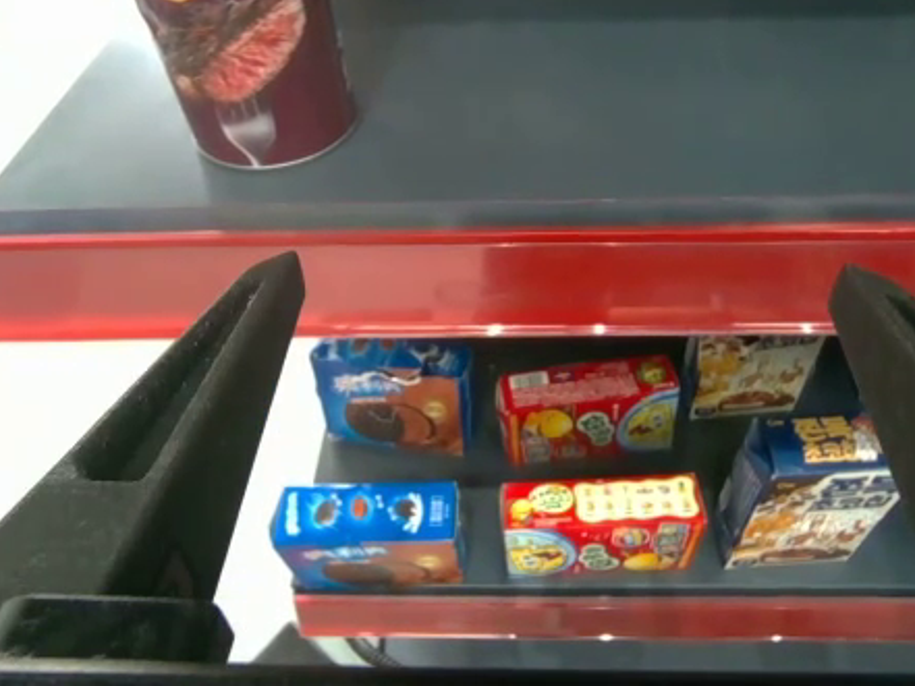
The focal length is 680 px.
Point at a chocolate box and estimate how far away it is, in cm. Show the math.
Pixel: (588, 523)
Edges: (504, 531), (703, 521)
Size in pixels = √((703 − 504)² + (531 − 521)²) = 199 px
Real size ≈ 14.0 cm
Depth = focal length × real size ÷ size in pixels = 680 × 14.0 ÷ 199 = 47.8 cm
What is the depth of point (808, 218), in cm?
23.3
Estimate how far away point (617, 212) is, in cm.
23.2
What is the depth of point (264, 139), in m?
0.242
